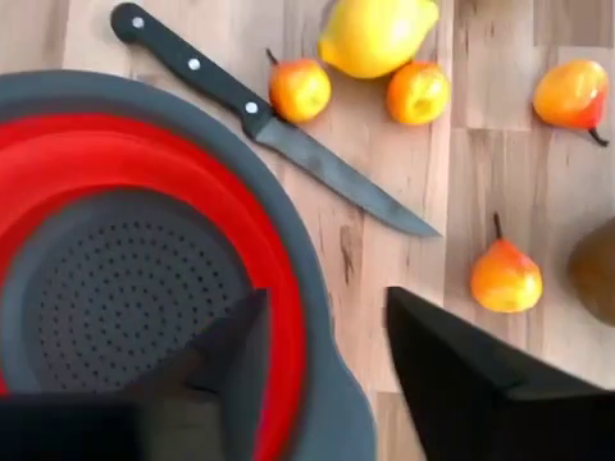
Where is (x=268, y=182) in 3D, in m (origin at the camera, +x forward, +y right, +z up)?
(0.159, -0.015, 0.018)

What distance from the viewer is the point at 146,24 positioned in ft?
0.729

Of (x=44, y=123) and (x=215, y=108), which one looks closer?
(x=44, y=123)

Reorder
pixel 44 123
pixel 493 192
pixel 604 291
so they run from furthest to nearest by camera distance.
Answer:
pixel 493 192
pixel 604 291
pixel 44 123

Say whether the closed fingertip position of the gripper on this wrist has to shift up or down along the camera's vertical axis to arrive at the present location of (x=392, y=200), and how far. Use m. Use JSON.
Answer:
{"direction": "up", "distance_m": 0.035}

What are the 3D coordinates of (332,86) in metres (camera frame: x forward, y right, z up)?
(0.230, 0.014, 0.080)

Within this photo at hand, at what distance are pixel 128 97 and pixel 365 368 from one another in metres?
0.171

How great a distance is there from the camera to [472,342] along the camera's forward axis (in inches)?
2.91

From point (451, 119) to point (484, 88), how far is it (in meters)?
0.026

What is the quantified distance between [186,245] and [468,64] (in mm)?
183

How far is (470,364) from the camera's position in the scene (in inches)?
2.60

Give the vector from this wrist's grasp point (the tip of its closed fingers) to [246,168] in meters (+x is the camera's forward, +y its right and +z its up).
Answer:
(0.050, -0.031, 0.042)

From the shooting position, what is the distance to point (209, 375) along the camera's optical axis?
6.1cm

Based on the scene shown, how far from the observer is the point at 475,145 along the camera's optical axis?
0.749 feet

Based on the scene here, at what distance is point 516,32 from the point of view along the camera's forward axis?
0.765ft

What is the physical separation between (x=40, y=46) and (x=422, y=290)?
0.255 metres

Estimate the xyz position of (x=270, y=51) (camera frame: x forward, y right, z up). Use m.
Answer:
(0.232, -0.021, 0.100)

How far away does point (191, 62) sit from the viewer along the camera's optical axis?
0.725 feet

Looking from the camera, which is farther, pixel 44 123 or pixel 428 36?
pixel 428 36

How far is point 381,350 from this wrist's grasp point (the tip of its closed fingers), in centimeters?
12.3

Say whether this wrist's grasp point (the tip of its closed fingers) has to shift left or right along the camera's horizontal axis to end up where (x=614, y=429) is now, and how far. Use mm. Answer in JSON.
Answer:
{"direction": "right", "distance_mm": 22}

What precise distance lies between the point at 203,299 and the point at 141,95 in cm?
10.4

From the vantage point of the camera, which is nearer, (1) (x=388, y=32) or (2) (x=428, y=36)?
(1) (x=388, y=32)

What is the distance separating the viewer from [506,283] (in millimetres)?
199

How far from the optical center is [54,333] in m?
0.213

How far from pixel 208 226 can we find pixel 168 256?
1.16 inches

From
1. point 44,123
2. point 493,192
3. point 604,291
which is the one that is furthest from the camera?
point 493,192
